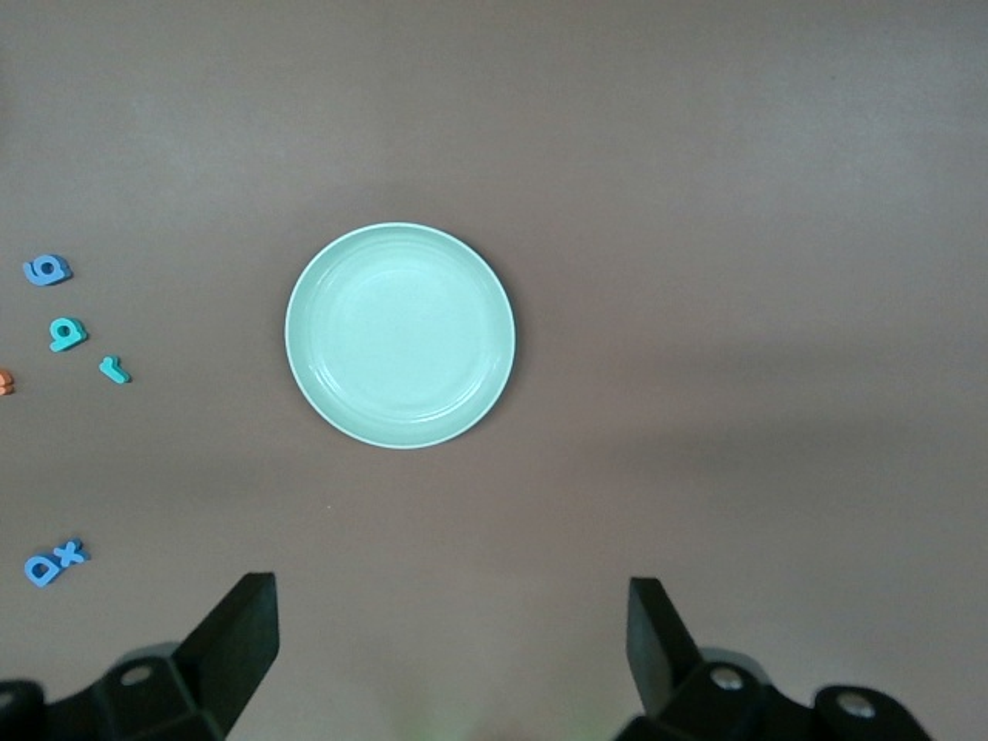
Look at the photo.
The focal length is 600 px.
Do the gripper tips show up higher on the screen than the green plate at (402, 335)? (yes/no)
No.
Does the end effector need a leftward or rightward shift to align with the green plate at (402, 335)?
Left, as far as I can tell.
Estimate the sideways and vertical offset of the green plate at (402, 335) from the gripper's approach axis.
Shift 7.1 cm left and 4.9 cm up.
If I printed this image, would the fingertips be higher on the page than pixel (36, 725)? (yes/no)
Yes.
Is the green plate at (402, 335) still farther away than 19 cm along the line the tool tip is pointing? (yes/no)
yes
